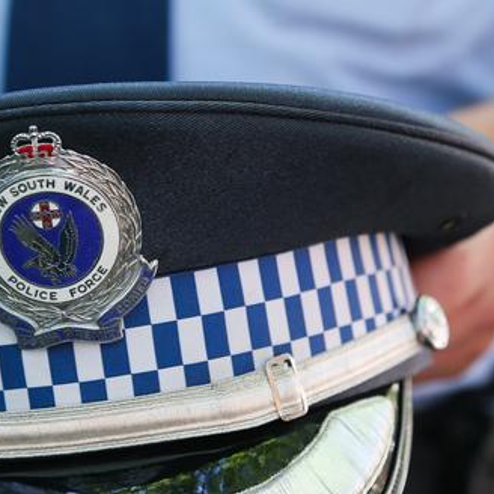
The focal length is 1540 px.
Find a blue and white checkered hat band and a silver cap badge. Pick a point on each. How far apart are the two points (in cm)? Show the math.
Blue and white checkered hat band: pixel (148, 347), depth ≈ 46.4 cm
Silver cap badge: pixel (54, 244), depth ≈ 44.8 cm
Gap across the image ≈ 4.1 cm
Depth gap = 46.4 − 44.8 = 1.6 cm
Distance = √(gap across the image² + depth gap²) = √(4.1² + 1.6²) = 4.4 cm
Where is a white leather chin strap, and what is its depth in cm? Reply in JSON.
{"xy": [128, 414], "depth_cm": 45.8}
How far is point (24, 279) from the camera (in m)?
0.454
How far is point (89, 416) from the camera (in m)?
0.458
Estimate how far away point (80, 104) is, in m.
0.438
